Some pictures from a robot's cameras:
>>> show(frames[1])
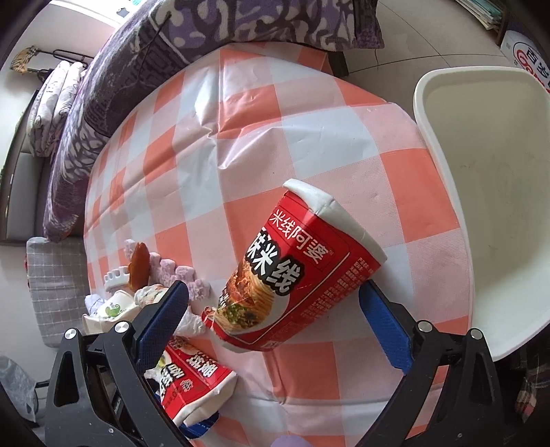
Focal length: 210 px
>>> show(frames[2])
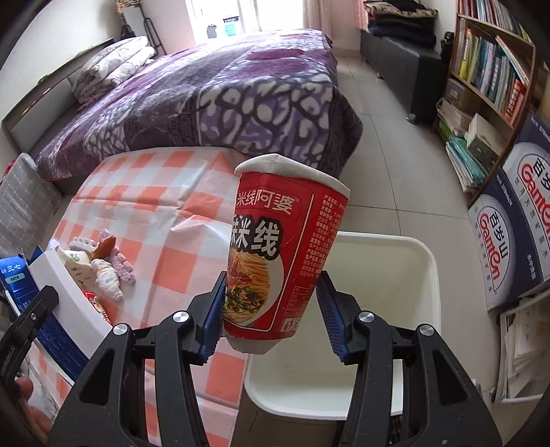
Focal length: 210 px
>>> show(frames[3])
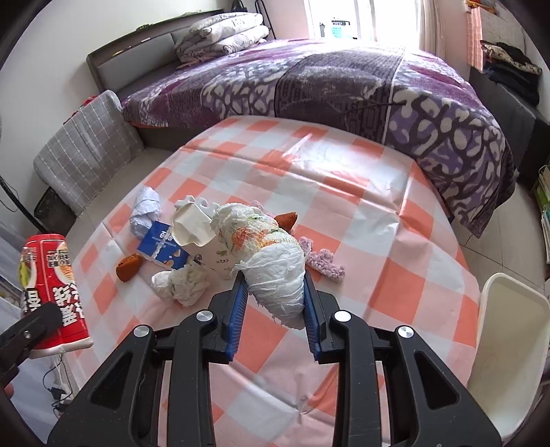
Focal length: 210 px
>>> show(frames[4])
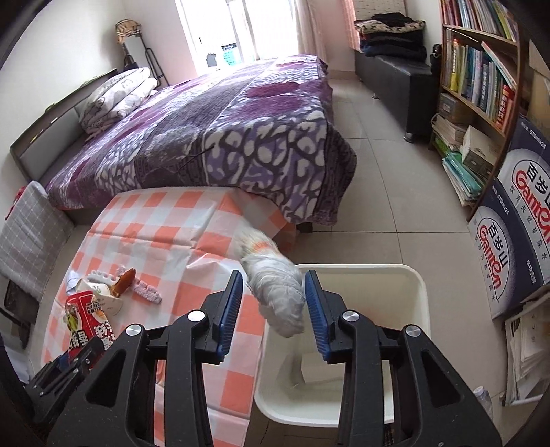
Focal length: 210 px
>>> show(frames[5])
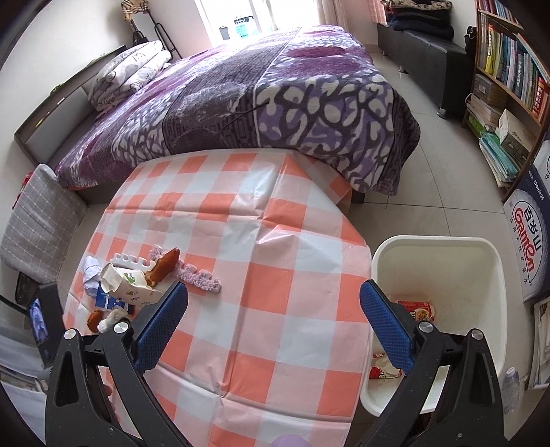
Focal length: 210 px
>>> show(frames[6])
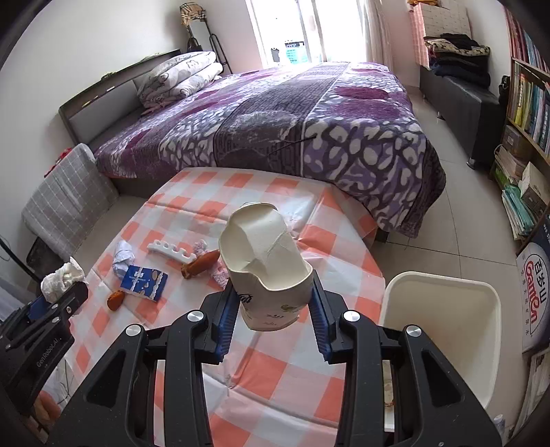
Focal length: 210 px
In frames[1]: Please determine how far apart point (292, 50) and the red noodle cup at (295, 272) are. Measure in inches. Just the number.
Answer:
13.1
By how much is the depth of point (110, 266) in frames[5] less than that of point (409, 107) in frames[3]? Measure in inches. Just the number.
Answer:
3.1
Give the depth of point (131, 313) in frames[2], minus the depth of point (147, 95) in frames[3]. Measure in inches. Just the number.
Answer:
-23.3
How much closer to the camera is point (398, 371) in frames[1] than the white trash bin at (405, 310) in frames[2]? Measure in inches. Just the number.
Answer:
6.4
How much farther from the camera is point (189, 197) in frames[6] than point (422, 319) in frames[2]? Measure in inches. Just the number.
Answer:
10.7
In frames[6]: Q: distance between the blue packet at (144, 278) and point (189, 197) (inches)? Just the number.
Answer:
8.9
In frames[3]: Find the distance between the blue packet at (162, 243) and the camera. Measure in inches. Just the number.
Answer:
10.0
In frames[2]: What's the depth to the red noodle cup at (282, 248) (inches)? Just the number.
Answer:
3.4
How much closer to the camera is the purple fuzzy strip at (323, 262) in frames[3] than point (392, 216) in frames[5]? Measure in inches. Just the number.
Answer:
12.6
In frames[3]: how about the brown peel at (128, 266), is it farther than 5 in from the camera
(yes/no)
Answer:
Yes.
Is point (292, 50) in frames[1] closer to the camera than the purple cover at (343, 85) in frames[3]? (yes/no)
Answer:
Yes.
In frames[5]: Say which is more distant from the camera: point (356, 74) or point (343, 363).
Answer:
point (356, 74)
